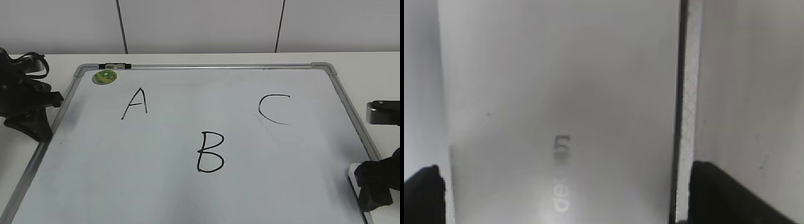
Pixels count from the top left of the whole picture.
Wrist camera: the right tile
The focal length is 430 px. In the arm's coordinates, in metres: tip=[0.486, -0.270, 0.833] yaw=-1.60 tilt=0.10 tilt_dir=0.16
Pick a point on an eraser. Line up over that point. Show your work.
Eraser: at (558, 84)
Where the gripper would land: (564, 193)
Gap right in the image ≈ -0.002 m
Gap up in the image ≈ 0.032 m
Image right, in the arm's axes = (cos(yaw), sin(yaw)) = (cos(-1.60), sin(-1.60)) = (-0.029, -1.000)
Image up, in the arm's axes = (-sin(yaw), cos(yaw)) = (1.000, -0.029)
Move = gap right * image right + gap up * image up = -0.002 * (-0.029, -1.000) + 0.032 * (1.000, -0.029) = (0.032, 0.001) m
Goal = tip + move = (0.486, -0.270) + (0.032, 0.001) = (0.518, -0.269) m
Distance to move = sqrt(0.032^2 + 0.001^2) = 0.032 m
Lined up before moving (within 0.02 m)? 0.032 >= 0.02, so no
